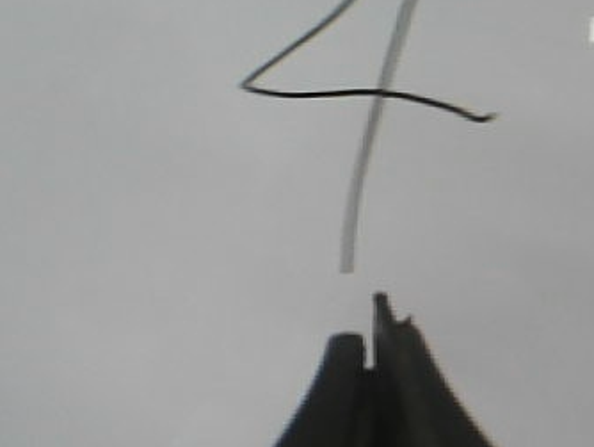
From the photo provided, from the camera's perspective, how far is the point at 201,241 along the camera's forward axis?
17.34 inches

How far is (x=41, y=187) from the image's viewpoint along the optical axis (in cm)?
47.0

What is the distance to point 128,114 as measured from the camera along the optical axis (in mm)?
446

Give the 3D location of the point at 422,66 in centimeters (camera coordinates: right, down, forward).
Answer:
(5.6, -7.0, 38.7)

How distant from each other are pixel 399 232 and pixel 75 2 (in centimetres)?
20.2

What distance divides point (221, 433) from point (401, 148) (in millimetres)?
171

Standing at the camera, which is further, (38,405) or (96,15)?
(38,405)

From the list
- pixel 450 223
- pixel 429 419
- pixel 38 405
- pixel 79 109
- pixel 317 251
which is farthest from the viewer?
pixel 38 405

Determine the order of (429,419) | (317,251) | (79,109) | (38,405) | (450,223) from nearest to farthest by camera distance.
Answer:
(429,419) → (450,223) → (317,251) → (79,109) → (38,405)

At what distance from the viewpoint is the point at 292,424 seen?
9.1 centimetres

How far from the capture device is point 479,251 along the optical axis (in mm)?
388

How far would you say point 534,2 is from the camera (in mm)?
364

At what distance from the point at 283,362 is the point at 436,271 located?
0.090 metres

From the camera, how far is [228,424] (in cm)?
44.9

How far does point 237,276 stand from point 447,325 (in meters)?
0.106

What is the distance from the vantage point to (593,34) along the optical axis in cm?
35.7

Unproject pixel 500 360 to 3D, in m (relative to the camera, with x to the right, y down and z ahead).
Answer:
(0.091, 0.061, 0.392)

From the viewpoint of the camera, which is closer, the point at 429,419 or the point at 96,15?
the point at 429,419

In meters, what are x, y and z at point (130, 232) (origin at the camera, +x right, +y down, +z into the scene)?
(-0.084, 0.004, 0.454)

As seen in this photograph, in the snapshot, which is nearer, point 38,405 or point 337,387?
point 337,387

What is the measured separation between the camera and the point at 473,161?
38.4 centimetres

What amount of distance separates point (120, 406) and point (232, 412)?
64 mm

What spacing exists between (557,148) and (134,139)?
209 millimetres
